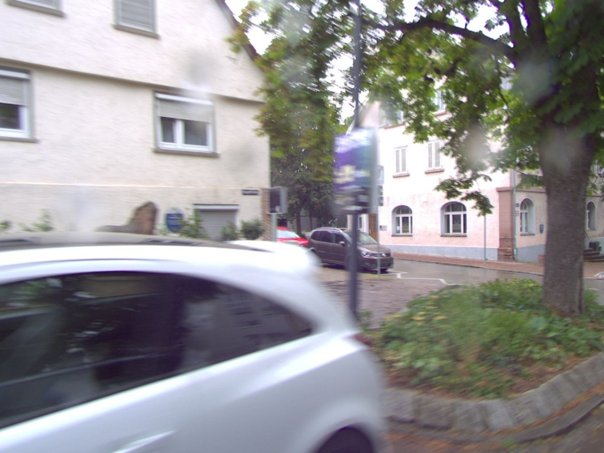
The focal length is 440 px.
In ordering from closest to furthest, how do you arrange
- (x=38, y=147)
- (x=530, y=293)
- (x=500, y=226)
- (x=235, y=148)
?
(x=530, y=293)
(x=38, y=147)
(x=235, y=148)
(x=500, y=226)

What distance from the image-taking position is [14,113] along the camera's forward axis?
9278 millimetres

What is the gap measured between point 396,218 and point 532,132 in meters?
19.0

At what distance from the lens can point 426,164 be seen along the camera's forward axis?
24.0 metres

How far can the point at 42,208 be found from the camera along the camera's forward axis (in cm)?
910

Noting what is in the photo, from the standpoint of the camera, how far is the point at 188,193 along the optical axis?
1103 cm

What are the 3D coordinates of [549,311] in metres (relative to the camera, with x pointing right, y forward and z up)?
(3.69, 6.52, -1.22)

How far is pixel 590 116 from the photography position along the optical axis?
6.36m

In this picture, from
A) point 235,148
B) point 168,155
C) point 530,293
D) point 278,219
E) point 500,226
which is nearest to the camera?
point 530,293

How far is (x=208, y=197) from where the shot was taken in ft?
37.3

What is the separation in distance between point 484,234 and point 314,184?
1467cm

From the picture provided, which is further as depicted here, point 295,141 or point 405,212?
point 405,212

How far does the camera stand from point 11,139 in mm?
9008

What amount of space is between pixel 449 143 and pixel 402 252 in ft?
49.2

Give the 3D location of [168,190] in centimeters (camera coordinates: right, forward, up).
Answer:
(-328, 1078, 84)

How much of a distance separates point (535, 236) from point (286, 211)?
1562cm

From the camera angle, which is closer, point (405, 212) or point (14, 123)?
point (14, 123)

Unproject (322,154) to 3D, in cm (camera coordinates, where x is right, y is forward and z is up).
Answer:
(162, 3457, 546)

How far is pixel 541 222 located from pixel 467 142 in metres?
15.9

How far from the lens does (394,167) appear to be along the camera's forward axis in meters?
25.7

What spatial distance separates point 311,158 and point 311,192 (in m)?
3.29

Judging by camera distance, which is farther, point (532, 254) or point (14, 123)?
point (532, 254)

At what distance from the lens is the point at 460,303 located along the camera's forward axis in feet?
21.3
